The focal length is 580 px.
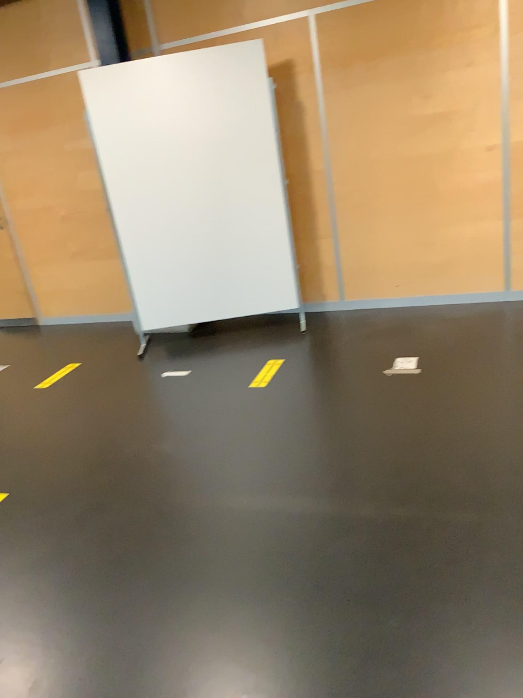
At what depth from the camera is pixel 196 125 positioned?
3857 millimetres

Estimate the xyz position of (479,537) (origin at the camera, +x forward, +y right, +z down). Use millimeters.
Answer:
(1966, 745, 665)

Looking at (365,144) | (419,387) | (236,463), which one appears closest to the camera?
(236,463)

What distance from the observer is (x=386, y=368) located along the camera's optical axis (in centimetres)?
336

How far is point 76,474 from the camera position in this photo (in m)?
2.81

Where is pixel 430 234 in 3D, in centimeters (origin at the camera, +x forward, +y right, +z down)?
(411, 121, -76)

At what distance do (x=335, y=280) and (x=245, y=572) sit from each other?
2.86m

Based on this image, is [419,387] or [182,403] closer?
[419,387]

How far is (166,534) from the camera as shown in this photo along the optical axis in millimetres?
2264

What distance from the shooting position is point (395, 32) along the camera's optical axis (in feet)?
12.2

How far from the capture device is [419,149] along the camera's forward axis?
3.92 metres

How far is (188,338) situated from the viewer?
442cm

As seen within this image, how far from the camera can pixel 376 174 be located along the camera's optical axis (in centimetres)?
407

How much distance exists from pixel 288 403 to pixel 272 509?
920mm

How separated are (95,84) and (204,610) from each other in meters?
3.34

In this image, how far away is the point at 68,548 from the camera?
89.8 inches

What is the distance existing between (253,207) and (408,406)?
1.89 m

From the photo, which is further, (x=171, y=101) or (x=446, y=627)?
(x=171, y=101)

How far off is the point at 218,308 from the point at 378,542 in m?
2.59

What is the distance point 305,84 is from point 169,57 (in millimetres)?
936

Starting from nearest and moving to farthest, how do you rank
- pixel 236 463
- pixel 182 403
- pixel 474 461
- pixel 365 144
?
pixel 474 461, pixel 236 463, pixel 182 403, pixel 365 144

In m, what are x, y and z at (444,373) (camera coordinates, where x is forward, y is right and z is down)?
(3.18, 1.01, 0.18)

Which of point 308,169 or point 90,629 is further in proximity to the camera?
point 308,169
